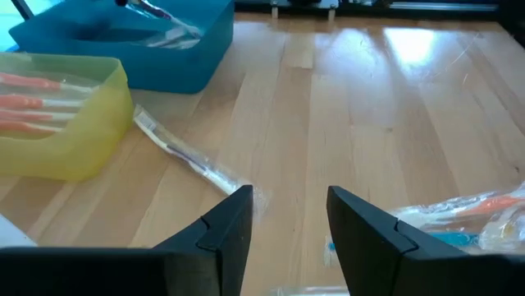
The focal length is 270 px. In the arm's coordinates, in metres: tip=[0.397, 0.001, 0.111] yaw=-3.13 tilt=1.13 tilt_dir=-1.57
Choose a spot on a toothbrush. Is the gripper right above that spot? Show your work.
Toothbrush: pixel (10, 79)
Going straight down, the gripper lands at: (279, 289)
Gap right in the picture ≈ -0.279 m
Gap up in the picture ≈ 0.187 m
Picture right, in the arm's axes = (cos(yaw), sin(yaw)) = (cos(-3.13), sin(-3.13)) = (-1.000, -0.012)
Picture up, in the arm's axes = (-sin(yaw), cos(yaw)) = (0.012, -1.000)
Move = gap right × picture right + gap up × picture up = -0.279 × (-1.000, -0.012) + 0.187 × (0.012, -1.000) = (0.281, -0.184) m
New position = tip + move = (0.397, 0.001) + (0.281, -0.184) = (0.678, -0.183) m
Length of the move = √(0.281² + (-0.184)²) = 0.336 m
Lined up (within 0.02 m)? 0.336 ≥ 0.02, so no
